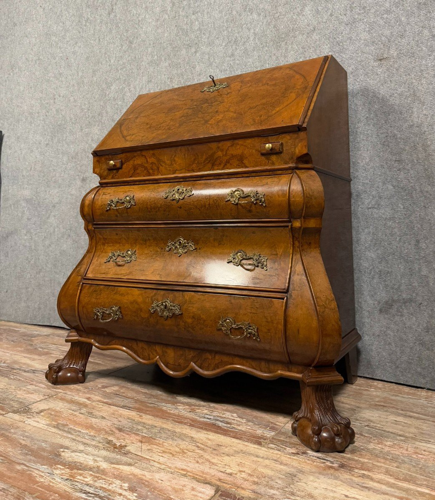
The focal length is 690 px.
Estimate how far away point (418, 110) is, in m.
2.226
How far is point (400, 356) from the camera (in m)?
2.267
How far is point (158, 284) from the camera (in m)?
2.062
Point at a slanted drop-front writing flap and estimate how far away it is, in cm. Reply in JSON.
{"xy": [217, 110], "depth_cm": 211.6}
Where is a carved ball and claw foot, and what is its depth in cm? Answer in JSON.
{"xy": [320, 421], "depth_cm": 179.4}
